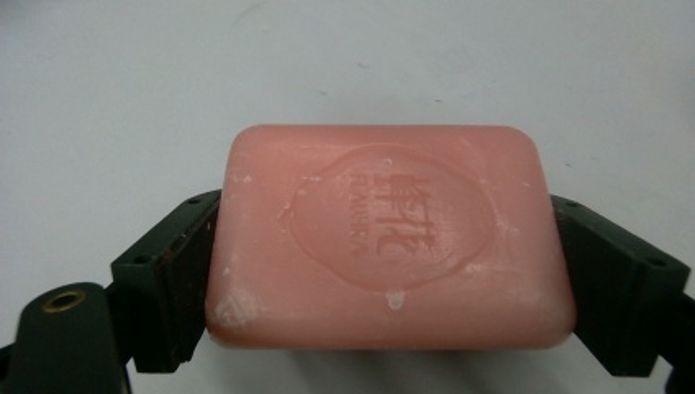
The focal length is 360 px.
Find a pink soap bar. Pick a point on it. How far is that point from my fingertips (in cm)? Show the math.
Where the fingertips would meet: pixel (374, 224), depth ≈ 11.2 cm
Pink soap bar: pixel (389, 250), depth ≈ 7.4 cm
Forward = object depth - fingertip depth = 7.4 - 11.2 = -3.8 cm
Right of the fingertips ≈ 0.0 cm
Down from the fingertips ≈ 0.3 cm
Straight-line distance = √(forward² + right² + down²) = √((-3.8)² + 0.0² + 0.3²) = 3.8 cm
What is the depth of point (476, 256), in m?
0.07
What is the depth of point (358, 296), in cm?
7.1
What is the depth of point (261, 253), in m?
0.07
